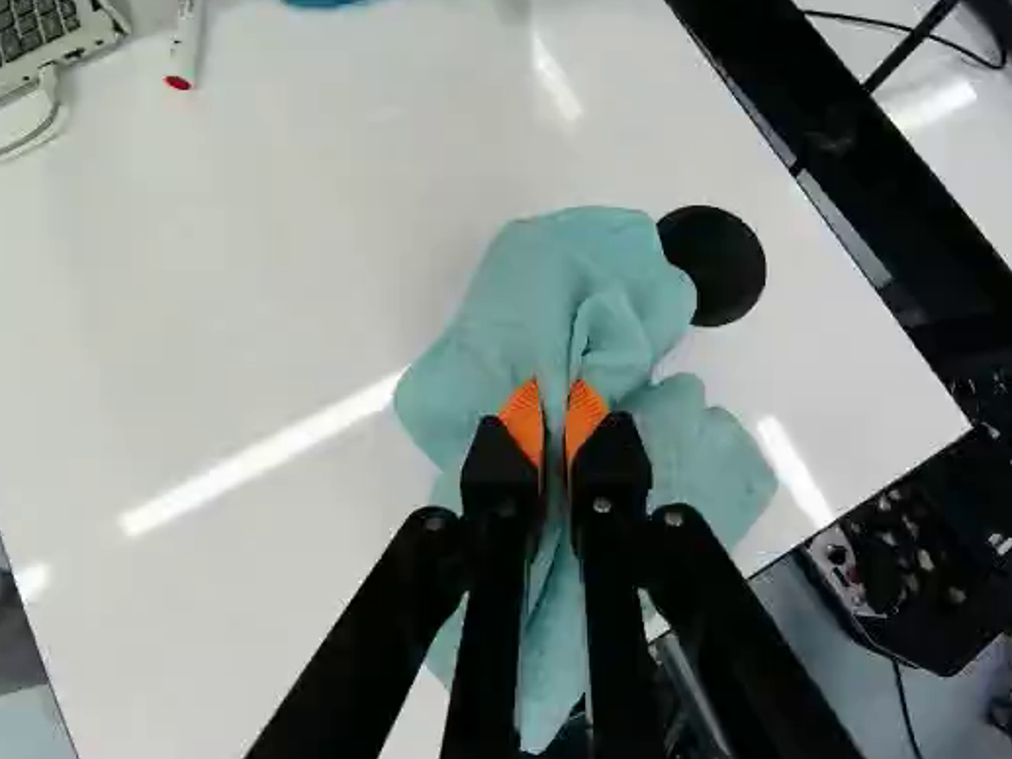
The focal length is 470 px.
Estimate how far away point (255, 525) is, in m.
0.293
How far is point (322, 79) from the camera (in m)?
0.362
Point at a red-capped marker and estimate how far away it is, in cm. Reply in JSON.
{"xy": [190, 22], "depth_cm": 35.6}
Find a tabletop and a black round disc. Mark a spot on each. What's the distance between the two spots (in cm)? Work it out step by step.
Tabletop: at (304, 304), depth ≈ 32.5 cm
Black round disc: at (713, 265), depth ≈ 33.3 cm
Gap in the image plane ≈ 28.8 cm
Depth gap = 33.3 - 32.5 = 0.8 cm
Total distance = √(gap in the image plane² + depth gap²) = √(28.8² + 0.8²) = 28.8 cm
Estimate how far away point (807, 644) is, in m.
0.990
